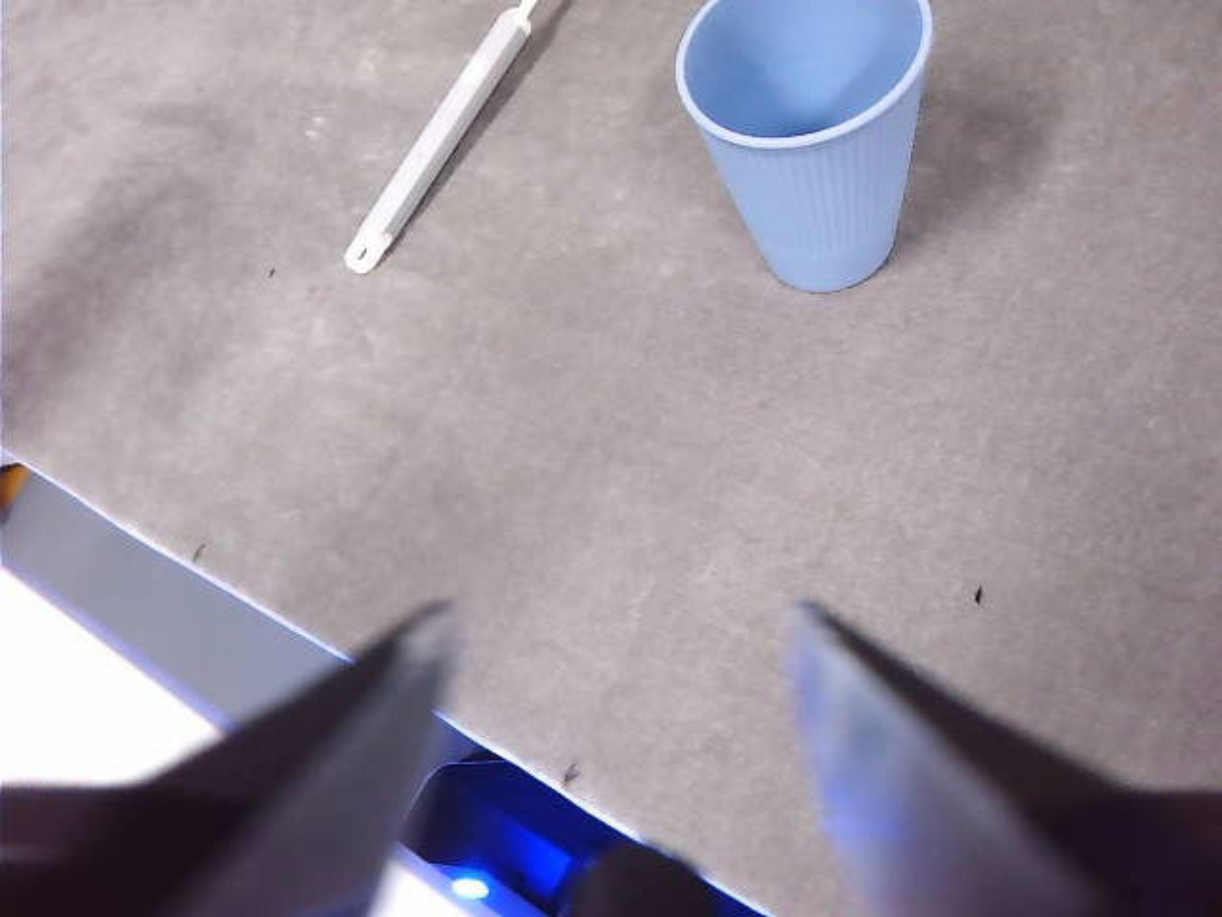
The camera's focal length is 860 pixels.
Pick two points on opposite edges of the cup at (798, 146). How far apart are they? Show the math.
Actual size ≈ 7.0 cm
Endpoints: (707, 146), (911, 146)
Apparent size = 911 - 707 = 204 px
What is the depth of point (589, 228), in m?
0.418
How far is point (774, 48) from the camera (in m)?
0.323
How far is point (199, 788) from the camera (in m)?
0.076
